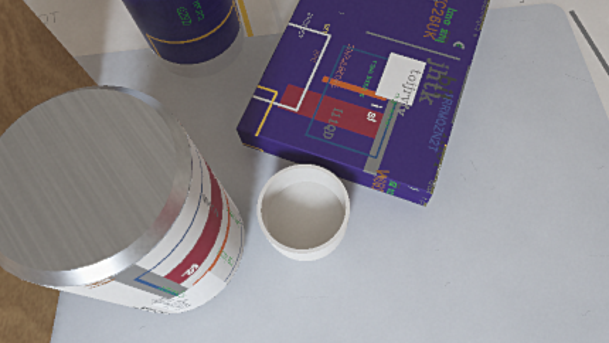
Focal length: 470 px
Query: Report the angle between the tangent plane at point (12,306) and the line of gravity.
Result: 0°
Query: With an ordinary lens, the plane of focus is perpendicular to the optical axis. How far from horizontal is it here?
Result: 22°
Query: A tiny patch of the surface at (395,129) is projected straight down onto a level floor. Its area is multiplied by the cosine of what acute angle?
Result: 0°
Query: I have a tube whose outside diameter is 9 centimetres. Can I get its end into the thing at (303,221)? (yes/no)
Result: No
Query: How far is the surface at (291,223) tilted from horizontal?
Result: 0°
